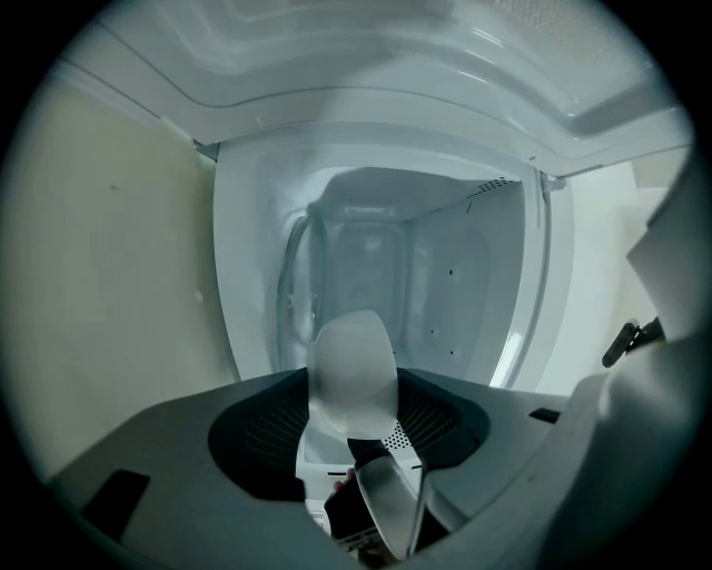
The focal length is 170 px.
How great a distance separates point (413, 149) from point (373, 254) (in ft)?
0.845

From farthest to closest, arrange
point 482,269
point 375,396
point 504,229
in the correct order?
point 482,269 > point 504,229 > point 375,396

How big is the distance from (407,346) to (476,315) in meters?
0.223

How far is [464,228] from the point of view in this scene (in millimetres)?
158

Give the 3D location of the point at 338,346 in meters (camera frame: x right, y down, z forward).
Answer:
(-0.009, 0.033, 0.087)

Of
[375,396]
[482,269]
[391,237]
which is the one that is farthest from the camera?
[391,237]

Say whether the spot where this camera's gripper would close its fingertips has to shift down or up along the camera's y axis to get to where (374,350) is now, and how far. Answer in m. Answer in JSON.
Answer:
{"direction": "up", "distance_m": 0.019}

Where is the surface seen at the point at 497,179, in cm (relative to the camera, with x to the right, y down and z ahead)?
(9.9, -7.4, 8.4)

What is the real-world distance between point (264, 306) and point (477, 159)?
16.1cm

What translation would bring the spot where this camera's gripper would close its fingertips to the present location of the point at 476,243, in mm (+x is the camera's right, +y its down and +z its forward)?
(109, -94, 30)

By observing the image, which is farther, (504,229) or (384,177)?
(384,177)

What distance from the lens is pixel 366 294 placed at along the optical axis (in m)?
0.347

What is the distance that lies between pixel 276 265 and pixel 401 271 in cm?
27.6

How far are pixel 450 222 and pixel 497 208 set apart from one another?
8.4 centimetres

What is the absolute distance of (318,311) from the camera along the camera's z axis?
25.2 cm

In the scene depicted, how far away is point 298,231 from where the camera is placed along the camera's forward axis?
141 millimetres

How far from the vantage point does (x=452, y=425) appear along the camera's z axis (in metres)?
0.043

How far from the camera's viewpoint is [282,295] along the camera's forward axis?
113 mm

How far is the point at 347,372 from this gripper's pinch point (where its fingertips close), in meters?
0.033

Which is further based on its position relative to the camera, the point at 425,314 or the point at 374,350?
the point at 425,314

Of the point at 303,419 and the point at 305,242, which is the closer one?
the point at 303,419

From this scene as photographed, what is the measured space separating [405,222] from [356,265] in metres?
0.129

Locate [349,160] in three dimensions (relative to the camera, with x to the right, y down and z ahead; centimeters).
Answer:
(-0.3, -7.4, 8.6)

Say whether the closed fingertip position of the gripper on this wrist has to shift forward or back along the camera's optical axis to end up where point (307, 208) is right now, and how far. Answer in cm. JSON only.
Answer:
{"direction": "forward", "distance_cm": 6.5}

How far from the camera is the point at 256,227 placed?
88 mm

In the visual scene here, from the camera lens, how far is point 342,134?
0.068 m

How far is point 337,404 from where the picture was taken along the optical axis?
0.077 metres
